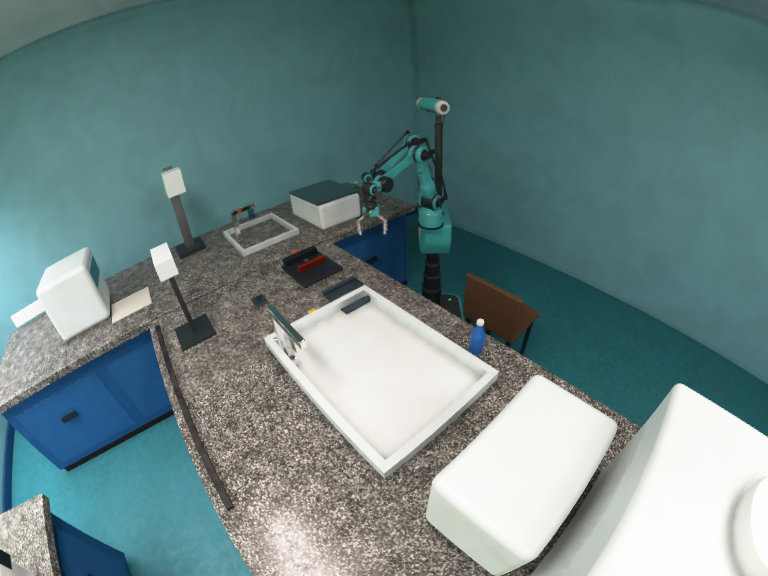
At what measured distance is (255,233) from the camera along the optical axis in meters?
2.737

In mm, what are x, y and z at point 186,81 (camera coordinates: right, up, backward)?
(-1799, 1881, -2312)

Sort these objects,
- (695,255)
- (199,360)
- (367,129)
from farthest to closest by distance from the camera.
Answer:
(367,129) > (695,255) > (199,360)

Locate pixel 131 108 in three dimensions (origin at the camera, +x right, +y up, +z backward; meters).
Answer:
(-2.211, 1.572, -2.085)

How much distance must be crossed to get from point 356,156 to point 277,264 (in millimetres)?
2299

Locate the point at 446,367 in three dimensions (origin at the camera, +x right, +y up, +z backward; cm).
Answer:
(27.5, -35.0, -144.7)

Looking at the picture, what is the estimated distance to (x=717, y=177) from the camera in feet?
5.961

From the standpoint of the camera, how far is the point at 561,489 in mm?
639

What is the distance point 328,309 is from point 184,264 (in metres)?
1.487

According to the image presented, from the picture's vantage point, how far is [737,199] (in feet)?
5.642

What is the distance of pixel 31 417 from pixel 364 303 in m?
2.597

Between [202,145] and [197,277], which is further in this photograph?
[202,145]

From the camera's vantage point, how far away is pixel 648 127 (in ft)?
7.135

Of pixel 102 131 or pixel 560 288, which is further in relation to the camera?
pixel 560 288

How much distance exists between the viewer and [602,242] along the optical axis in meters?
3.073

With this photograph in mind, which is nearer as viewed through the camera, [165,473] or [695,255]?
[165,473]

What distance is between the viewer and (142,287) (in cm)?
214.8

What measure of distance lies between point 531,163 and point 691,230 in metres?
1.889

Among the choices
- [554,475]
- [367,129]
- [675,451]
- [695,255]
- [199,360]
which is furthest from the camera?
[367,129]

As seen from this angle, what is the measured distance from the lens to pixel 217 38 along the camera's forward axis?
89.77 inches

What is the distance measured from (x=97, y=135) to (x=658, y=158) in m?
5.013

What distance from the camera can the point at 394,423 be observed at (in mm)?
1228

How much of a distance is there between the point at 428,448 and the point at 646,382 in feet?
7.744
